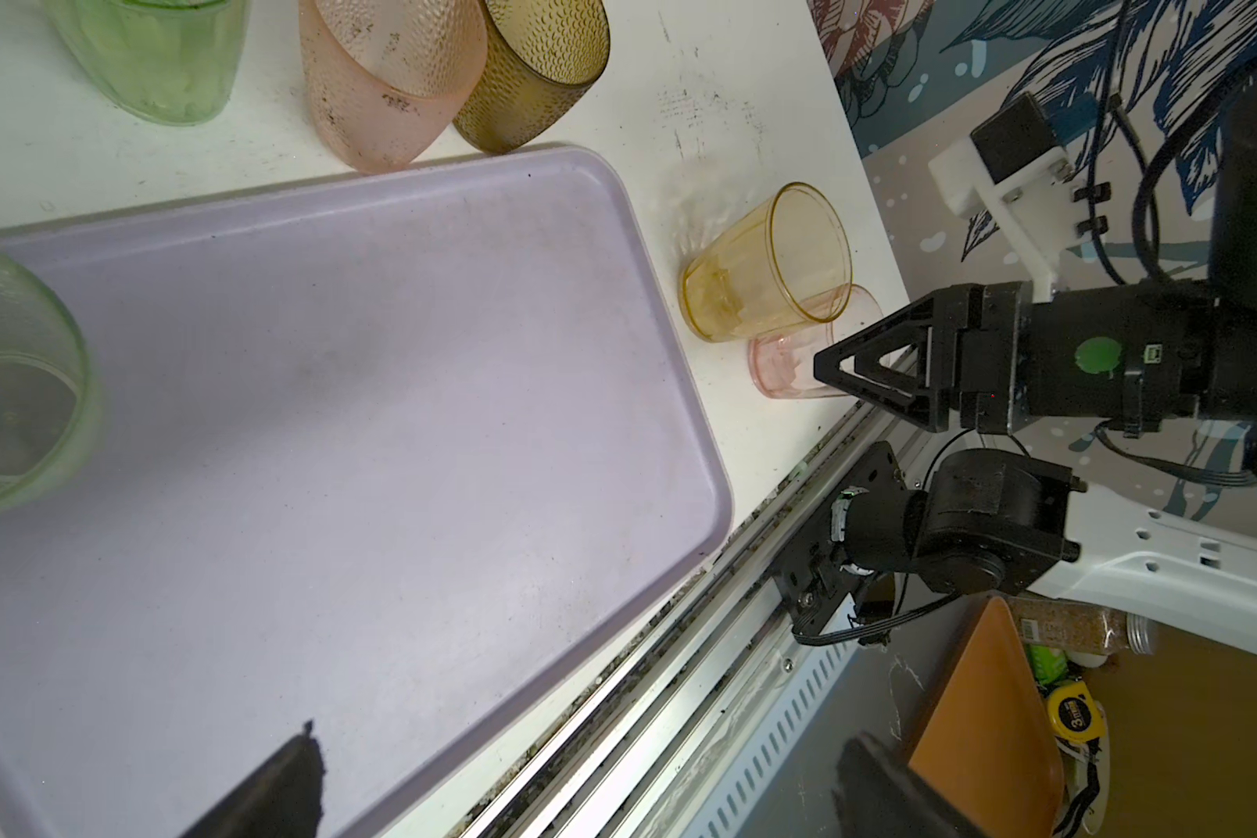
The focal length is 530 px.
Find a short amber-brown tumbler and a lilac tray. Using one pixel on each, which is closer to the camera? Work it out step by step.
Short amber-brown tumbler: at (771, 278), depth ≈ 31.3 cm
Lilac tray: at (402, 483), depth ≈ 27.2 cm
Compare the depths: 27.2 < 31.3
Answer: lilac tray
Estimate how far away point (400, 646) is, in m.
0.264
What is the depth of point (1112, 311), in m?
0.231
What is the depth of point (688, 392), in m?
0.376
